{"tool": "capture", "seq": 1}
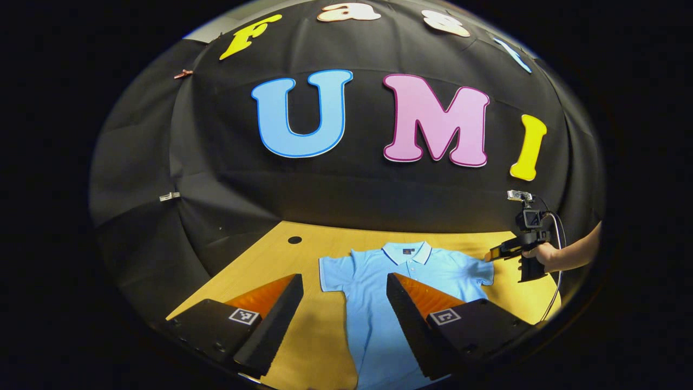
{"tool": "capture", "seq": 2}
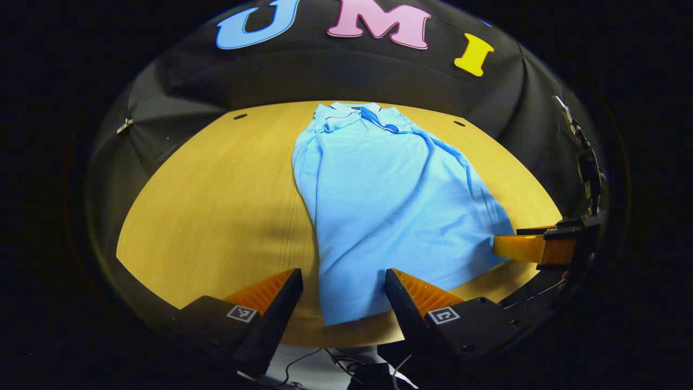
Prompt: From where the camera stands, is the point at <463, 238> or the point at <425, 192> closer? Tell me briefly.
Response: The point at <463, 238> is nearer.

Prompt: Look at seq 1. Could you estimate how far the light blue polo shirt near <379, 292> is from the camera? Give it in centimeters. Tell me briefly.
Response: It's 35.8 cm away.

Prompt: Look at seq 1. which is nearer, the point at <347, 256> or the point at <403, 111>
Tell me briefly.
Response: The point at <403, 111> is in front.

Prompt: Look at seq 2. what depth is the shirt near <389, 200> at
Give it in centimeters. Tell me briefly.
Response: It's roughly 20.5 cm from the lens.

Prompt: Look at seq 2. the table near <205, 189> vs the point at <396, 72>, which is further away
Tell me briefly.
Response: That's the point at <396, 72>.

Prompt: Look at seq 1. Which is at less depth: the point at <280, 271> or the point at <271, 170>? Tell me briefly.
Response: The point at <280, 271> is closest.

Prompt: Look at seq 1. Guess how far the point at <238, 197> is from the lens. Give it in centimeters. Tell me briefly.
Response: Roughly 64.4 cm from the viewpoint.

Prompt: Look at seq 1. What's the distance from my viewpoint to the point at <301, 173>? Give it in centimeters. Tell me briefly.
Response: About 56.1 cm from the camera.

